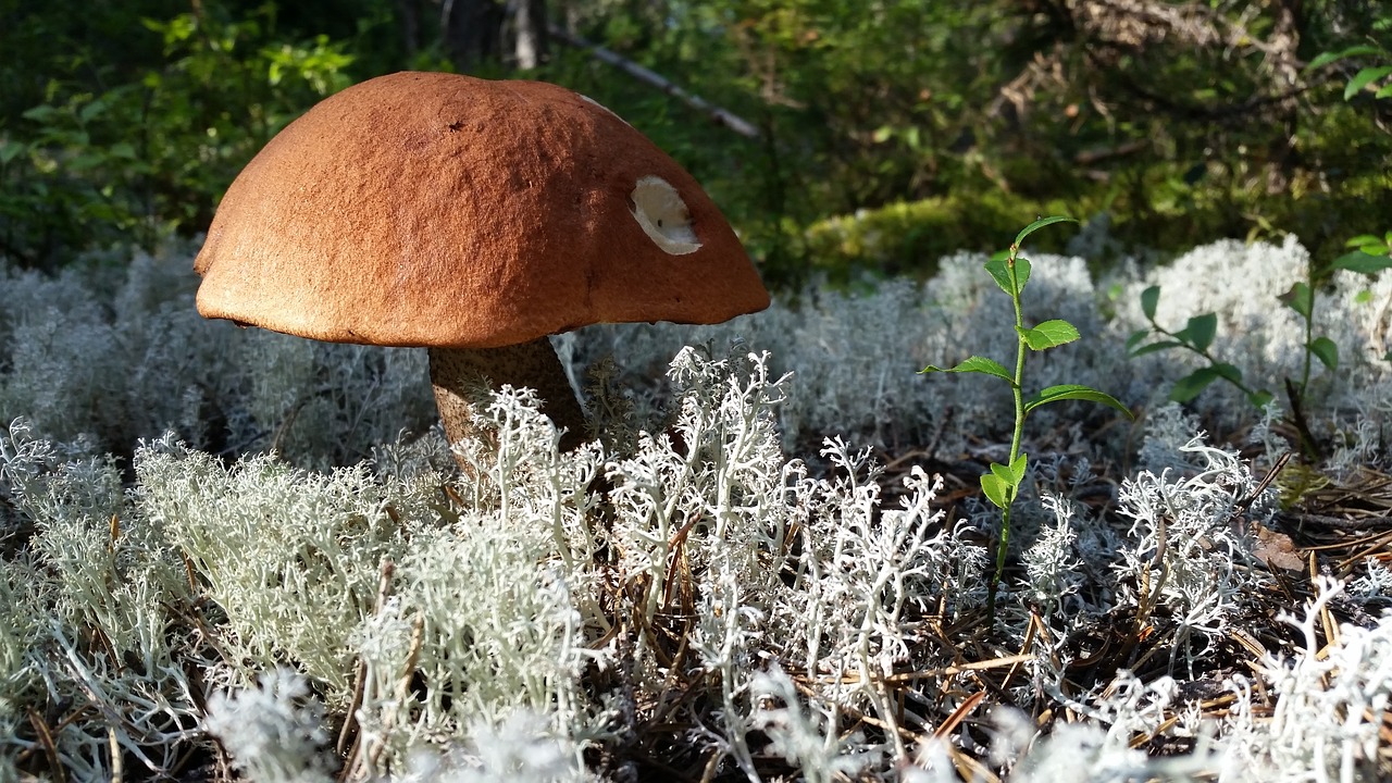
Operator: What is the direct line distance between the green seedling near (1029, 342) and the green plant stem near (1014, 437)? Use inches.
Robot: 1.1 inches
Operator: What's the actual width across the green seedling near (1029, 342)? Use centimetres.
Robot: 4.6 centimetres
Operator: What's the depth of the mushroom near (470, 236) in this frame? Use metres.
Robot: 0.224 metres
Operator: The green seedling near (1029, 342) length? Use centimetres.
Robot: 8.7 centimetres
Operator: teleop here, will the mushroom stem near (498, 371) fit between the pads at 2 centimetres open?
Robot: no
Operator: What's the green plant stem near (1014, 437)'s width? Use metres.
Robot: 0.002 metres
